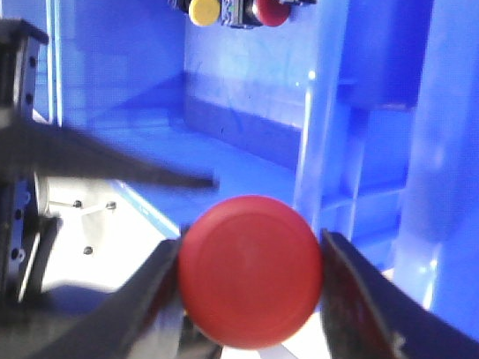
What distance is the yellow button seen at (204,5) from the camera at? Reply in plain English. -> 47.3 centimeters, roughly.
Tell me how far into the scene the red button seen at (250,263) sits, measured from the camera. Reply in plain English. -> 10.4 centimeters or so.
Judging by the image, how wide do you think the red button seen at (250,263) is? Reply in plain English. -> The red button seen at (250,263): about 3.5 centimeters.
